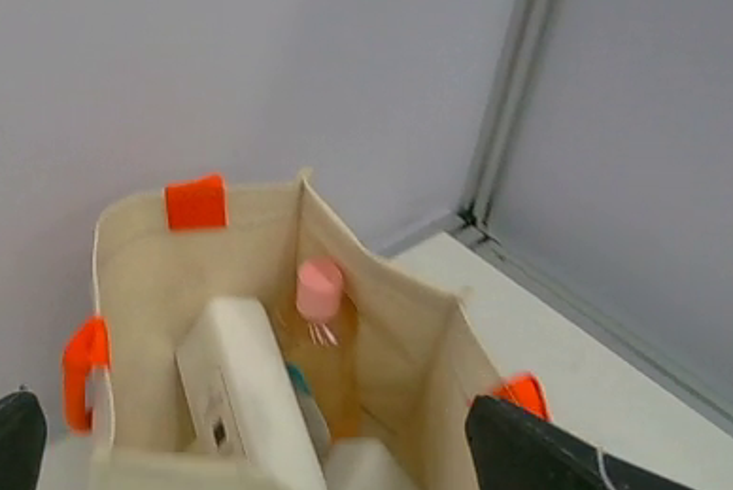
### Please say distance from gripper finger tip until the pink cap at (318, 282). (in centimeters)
It's 35.9 cm.

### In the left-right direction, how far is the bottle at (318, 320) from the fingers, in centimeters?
Approximately 3.4 cm to the right.

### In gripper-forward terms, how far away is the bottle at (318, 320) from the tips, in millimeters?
Around 254 mm to go.

